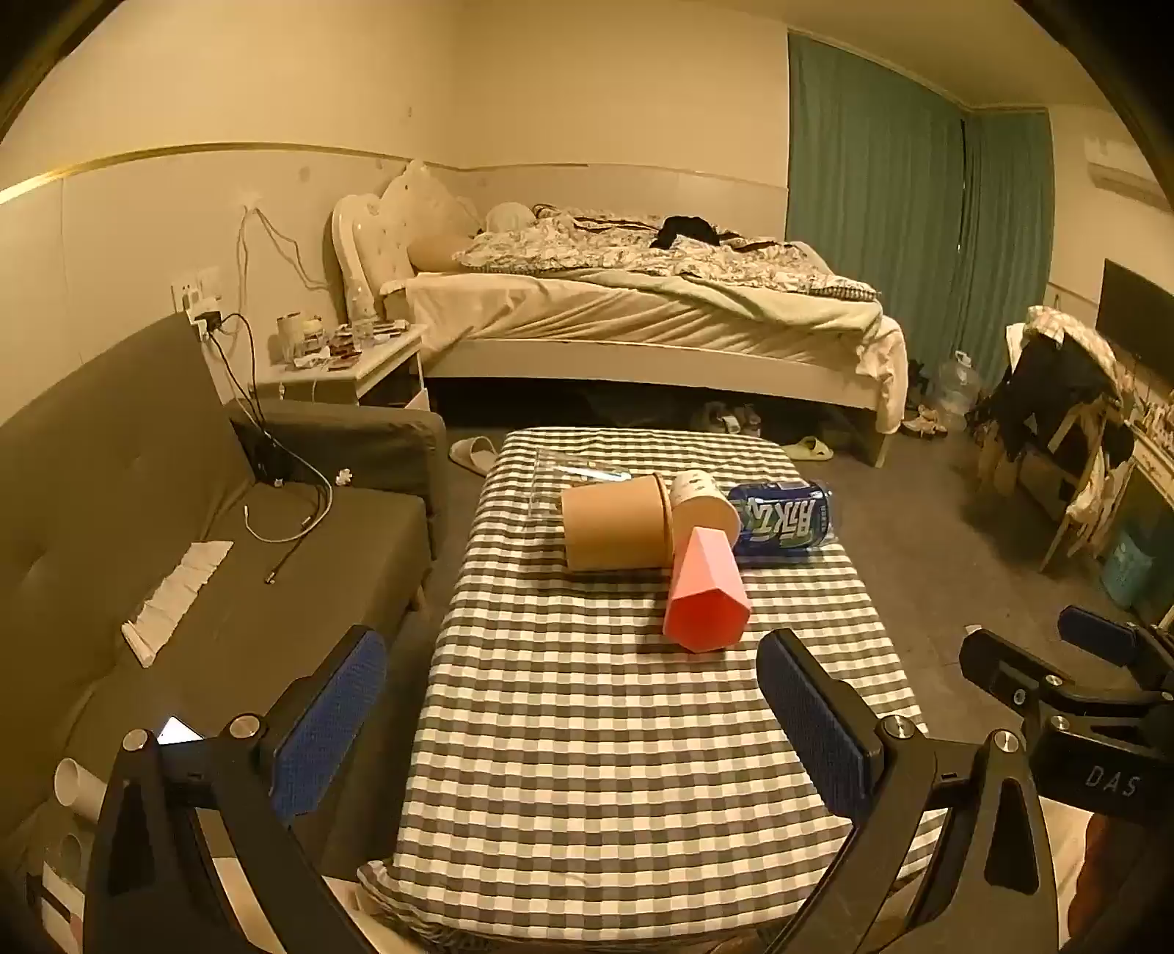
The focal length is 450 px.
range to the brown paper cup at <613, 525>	14.3 in
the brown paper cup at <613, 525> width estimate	3.3 in
